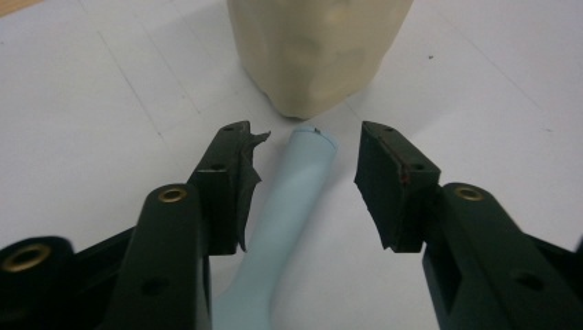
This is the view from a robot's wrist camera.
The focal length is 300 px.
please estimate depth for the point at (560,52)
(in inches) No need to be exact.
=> I'd say 9 inches.
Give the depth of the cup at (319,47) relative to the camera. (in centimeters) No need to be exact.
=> It's roughly 13 centimeters from the lens.
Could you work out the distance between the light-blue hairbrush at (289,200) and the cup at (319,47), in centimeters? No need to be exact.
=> It comes to 8 centimeters.
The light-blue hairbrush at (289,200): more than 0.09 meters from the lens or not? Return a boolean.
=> True
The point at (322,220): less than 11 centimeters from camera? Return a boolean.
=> False
